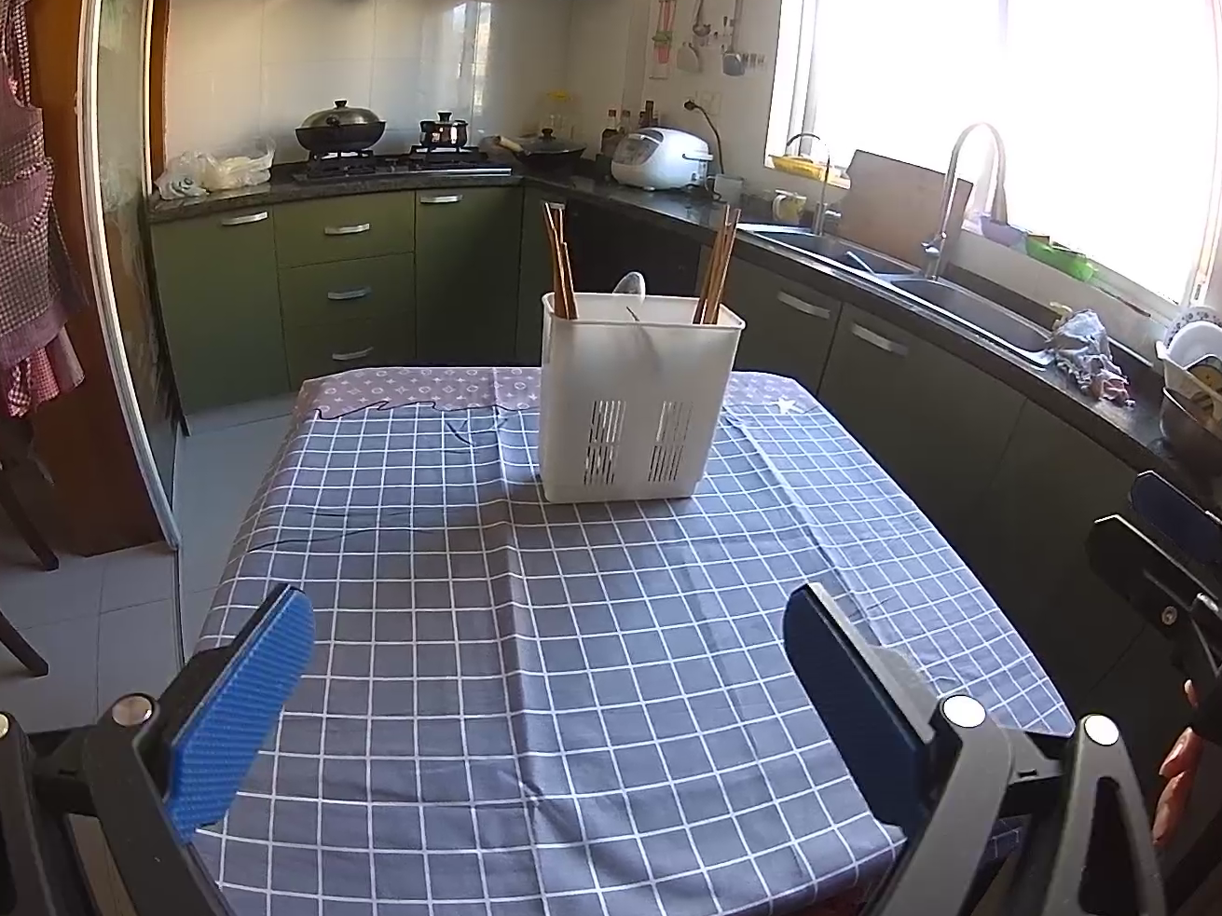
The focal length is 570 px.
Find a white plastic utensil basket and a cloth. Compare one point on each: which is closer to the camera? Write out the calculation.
White plastic utensil basket: pixel (632, 375), depth ~ 40.3 cm
Cloth: pixel (549, 741), depth ~ 28.0 cm
Compare the depths: 28.0 < 40.3
Answer: cloth
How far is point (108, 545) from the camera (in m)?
1.202
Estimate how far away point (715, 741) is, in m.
0.280
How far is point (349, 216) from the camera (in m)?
1.654
